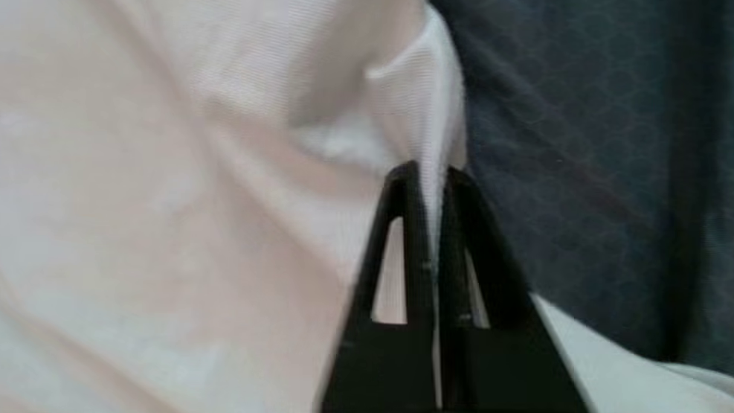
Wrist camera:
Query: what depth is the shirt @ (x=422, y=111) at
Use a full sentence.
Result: The z-distance from the camera to the shirt @ (x=422, y=111) is 114 millimetres.
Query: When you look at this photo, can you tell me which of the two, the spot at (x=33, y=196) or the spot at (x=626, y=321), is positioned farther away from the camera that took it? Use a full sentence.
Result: For the spot at (x=33, y=196) versus the spot at (x=626, y=321), the deeper object is the spot at (x=33, y=196).
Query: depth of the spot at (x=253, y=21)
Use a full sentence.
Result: The spot at (x=253, y=21) appears at a camera distance of 121 millimetres.
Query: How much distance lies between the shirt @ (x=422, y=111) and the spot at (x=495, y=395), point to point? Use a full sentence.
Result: In the real scene, the shirt @ (x=422, y=111) and the spot at (x=495, y=395) are separated by 67 millimetres, point to point.
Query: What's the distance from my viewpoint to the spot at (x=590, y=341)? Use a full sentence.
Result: Relative to the camera, the spot at (x=590, y=341) sits at a depth of 133 millimetres.
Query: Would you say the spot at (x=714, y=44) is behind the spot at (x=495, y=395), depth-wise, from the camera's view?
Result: Yep
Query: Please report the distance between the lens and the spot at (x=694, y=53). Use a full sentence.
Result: From the viewpoint of this photo, the spot at (x=694, y=53) is 108 millimetres away.
